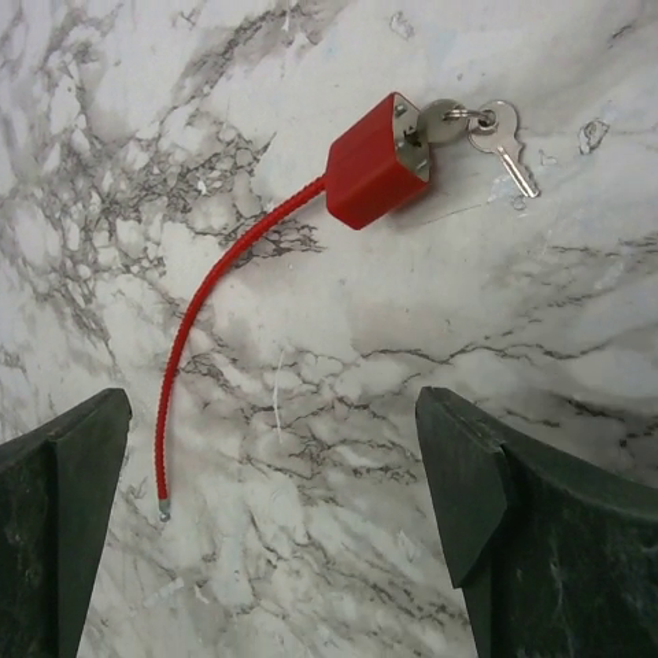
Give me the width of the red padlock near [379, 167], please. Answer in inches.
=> 1.4 in
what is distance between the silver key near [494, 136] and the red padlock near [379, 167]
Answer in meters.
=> 0.036 m
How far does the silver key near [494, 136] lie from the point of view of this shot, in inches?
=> 6.4 in
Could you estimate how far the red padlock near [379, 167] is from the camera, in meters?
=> 0.162 m
